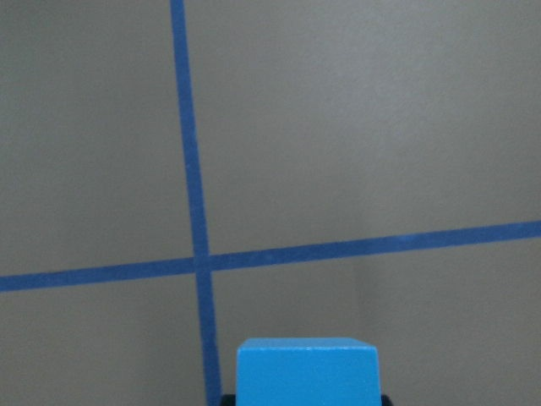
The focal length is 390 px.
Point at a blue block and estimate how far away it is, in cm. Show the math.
Position in the image: (281, 371)
Endpoints: (237, 372), (378, 372)
Size in pixels = 378 − 237 = 141 px
Physical size ≈ 4.6 cm
Distance = focal length × physical size / size in pixels = 390 × 4.6 / 141 = 12.7 cm
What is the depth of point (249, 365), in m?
0.129
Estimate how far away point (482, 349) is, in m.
0.222
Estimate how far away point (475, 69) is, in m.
0.255
